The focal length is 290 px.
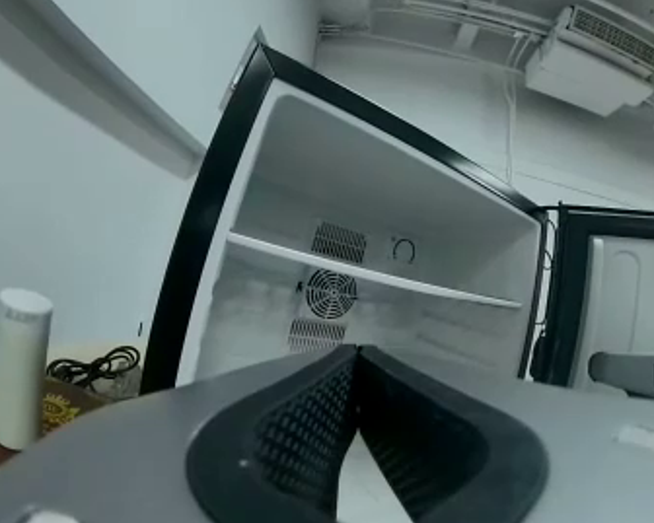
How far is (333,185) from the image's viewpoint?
0.350 metres

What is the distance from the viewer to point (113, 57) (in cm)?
60.4

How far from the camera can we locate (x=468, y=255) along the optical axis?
16.77 inches

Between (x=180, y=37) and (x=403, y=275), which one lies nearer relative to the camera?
(x=403, y=275)

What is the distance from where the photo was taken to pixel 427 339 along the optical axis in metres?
0.473

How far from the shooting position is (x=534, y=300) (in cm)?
32.8

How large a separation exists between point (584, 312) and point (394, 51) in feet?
7.572

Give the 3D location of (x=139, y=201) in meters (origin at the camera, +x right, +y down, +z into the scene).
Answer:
(-0.738, -0.212, 1.046)

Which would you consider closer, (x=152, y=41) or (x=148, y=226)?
(x=152, y=41)

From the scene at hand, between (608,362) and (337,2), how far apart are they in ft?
7.704

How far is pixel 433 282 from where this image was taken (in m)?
0.482

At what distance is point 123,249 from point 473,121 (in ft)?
7.410

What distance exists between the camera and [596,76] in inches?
49.96

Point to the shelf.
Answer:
[374,277]

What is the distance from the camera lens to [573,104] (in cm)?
161.3

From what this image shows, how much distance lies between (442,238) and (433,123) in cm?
177.0

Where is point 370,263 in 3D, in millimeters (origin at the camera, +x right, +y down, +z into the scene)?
(70, 4, 469)

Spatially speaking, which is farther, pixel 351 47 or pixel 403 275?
pixel 351 47
